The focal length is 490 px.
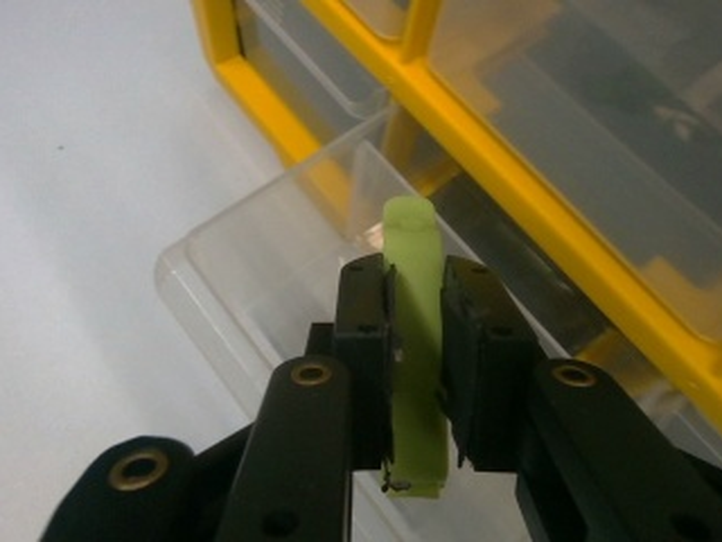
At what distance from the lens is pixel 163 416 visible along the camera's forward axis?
0.715 ft

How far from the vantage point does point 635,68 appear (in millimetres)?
98

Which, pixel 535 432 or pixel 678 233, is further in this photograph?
pixel 678 233

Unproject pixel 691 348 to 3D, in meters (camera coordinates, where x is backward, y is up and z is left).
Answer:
(-0.124, -0.020, -0.084)

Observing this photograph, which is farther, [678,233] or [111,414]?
[111,414]

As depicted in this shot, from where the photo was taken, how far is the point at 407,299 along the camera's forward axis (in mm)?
89

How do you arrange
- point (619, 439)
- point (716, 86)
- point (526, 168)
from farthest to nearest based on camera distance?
1. point (526, 168)
2. point (716, 86)
3. point (619, 439)

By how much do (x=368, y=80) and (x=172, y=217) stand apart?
13.9cm

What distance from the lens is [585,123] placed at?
0.115m

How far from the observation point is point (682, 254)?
113 millimetres

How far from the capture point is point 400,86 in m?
0.155

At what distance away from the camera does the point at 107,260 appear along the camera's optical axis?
24.3 cm

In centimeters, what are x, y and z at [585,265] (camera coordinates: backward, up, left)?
(-13.4, 0.2, -6.2)

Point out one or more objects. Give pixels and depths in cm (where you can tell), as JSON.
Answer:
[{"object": "pulled-out clear drawer", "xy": [260, 272]}, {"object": "pale green strip", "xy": [418, 339], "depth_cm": 8.7}]

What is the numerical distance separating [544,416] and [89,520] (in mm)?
54

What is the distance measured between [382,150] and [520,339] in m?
0.120

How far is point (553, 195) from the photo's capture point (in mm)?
137

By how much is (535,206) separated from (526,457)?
0.281 ft
